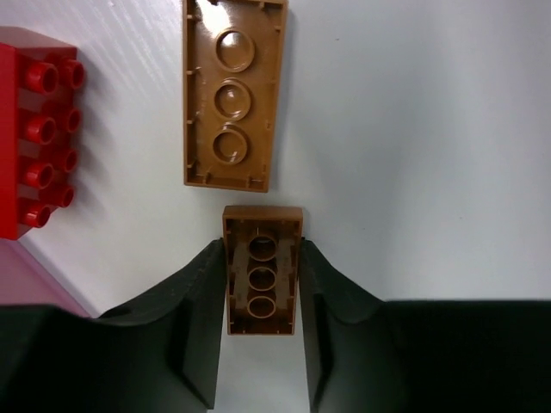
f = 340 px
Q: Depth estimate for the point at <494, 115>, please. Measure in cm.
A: around 12.7 cm
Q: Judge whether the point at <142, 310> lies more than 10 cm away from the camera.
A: no
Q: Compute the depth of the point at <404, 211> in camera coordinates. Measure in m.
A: around 0.145 m
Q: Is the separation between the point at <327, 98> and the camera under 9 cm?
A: no
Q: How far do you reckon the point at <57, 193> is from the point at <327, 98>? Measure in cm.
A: around 10.8 cm
